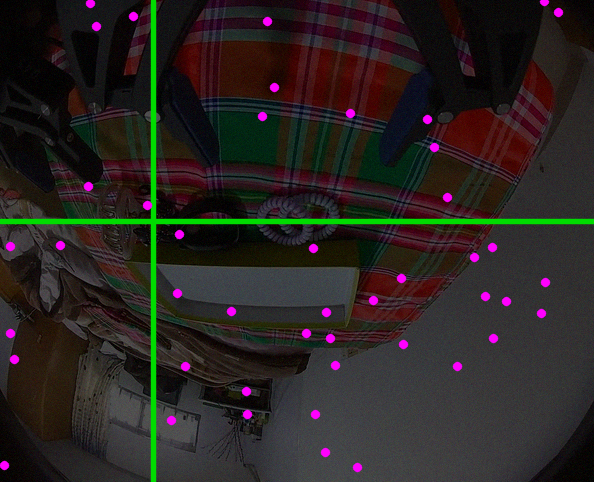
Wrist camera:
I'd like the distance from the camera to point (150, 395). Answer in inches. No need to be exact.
~61 inches

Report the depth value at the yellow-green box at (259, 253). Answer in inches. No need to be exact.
~8 inches

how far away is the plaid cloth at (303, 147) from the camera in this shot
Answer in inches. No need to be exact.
~6 inches

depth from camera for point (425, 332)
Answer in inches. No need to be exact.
~32 inches

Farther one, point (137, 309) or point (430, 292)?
Point (137, 309)

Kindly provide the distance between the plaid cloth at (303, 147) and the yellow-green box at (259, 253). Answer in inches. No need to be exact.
~4 inches

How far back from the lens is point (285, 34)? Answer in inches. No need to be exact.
~4 inches

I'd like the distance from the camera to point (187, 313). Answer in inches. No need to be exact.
~13 inches

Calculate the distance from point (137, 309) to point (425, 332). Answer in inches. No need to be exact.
~41 inches

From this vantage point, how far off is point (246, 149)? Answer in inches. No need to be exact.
~6 inches

